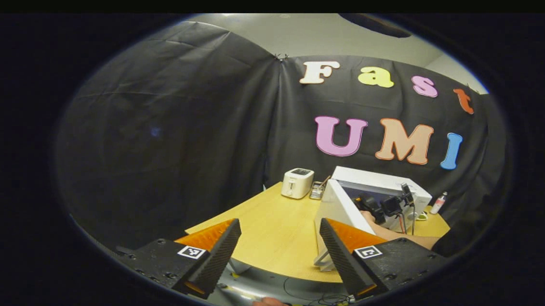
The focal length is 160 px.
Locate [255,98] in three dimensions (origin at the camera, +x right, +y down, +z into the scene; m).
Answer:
(-0.113, -0.396, 0.919)

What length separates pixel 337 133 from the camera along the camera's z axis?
853 millimetres

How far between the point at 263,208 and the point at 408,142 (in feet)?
3.05

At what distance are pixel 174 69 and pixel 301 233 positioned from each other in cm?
93.7

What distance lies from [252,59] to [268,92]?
28.1 cm

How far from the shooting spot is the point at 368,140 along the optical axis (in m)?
0.77

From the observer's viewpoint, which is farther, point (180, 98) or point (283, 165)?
point (283, 165)

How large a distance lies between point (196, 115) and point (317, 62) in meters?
0.83

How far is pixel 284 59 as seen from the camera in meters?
0.93

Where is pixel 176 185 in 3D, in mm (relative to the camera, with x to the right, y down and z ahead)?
(-465, 169, 621)

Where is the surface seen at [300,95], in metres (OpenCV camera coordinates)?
(0.175, -0.427, 0.923)

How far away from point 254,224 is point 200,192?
0.39 metres

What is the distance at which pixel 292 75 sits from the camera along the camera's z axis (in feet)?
3.03

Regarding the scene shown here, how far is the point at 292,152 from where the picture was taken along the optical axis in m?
0.99

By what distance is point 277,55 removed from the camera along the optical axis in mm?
957

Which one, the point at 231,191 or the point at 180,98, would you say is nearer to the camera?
the point at 180,98

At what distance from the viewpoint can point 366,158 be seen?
2.569 ft

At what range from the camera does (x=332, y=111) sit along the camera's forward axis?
849 millimetres

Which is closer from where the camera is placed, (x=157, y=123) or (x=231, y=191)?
(x=157, y=123)

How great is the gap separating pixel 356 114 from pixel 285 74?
0.56 m

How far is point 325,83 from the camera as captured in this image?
836 millimetres
